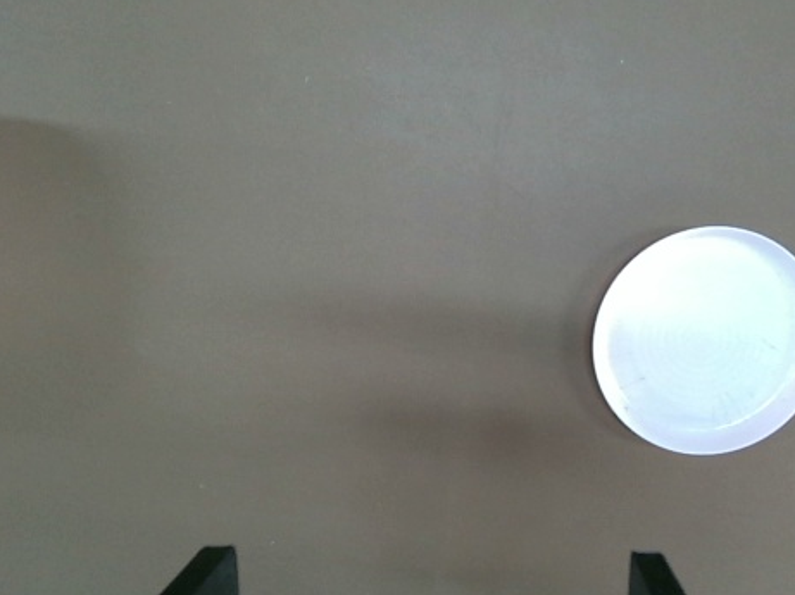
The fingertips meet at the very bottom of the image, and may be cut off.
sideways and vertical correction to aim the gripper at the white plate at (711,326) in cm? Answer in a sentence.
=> Move 19.9 cm right and 1.5 cm up to align with the white plate at (711,326).
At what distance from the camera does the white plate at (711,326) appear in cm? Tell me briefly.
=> Around 54.0 cm.
